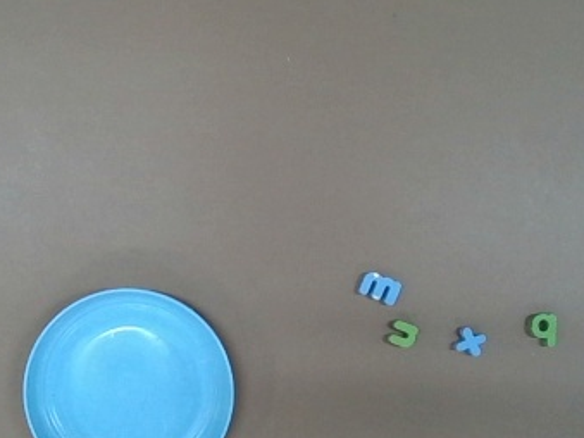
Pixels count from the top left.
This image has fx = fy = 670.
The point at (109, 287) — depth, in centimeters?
63.1
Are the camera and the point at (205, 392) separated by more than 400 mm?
Yep.
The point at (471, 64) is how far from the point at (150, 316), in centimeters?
39.6
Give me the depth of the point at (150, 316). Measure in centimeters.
62.8
